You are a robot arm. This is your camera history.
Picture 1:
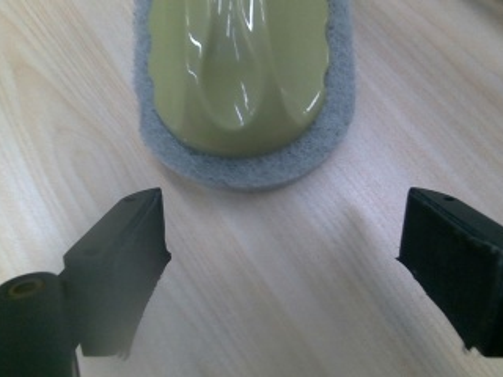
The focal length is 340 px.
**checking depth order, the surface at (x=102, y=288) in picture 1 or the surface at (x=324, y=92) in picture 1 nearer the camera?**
Should be the surface at (x=102, y=288) in picture 1.

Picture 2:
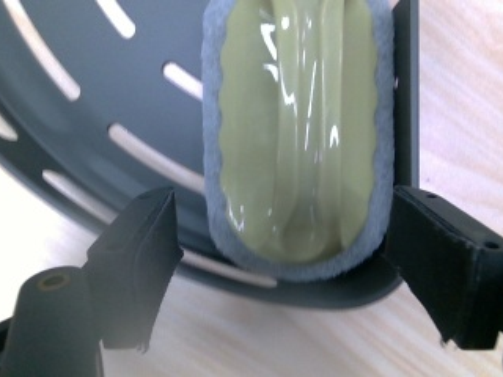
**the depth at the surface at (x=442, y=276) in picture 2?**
Around 76 mm.

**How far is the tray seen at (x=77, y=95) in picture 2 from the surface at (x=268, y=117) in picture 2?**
Estimated: 99 mm.

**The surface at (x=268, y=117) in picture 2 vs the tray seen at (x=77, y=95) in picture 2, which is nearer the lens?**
That's the surface at (x=268, y=117) in picture 2.

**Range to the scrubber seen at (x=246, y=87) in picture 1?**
Its depth is about 97 mm.

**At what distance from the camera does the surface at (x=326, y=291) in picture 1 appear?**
Depth: 132 mm.

